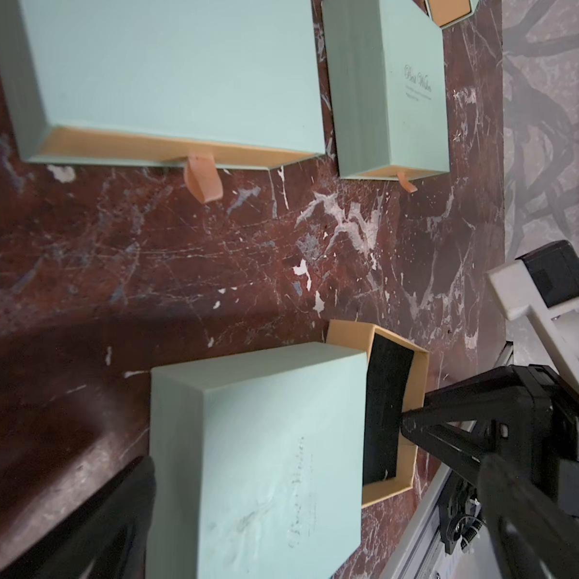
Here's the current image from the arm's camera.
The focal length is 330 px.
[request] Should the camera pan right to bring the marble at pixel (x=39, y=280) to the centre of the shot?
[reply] no
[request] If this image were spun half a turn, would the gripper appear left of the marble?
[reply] yes
